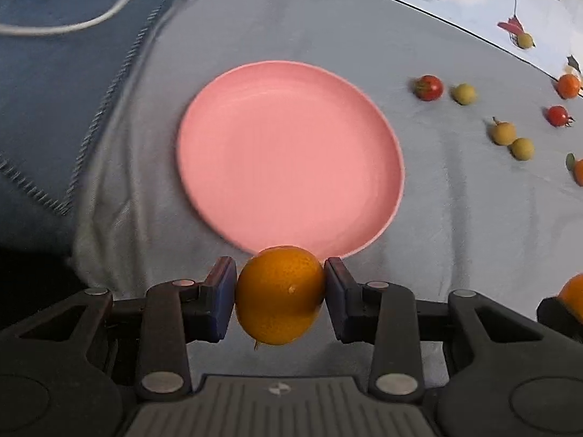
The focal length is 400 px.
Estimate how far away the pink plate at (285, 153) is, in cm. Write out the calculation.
True size: about 20.3 cm
Edge pixels: (178, 147), (404, 170)
Apparent size = sqrt((404 - 178)^2 + (170 - 147)^2) = 227 px
Distance = focal length * true size / apparent size = 400 * 20.3 / 227 = 35.8 cm
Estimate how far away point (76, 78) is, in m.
0.249
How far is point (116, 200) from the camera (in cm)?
29.4
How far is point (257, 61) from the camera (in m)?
0.403
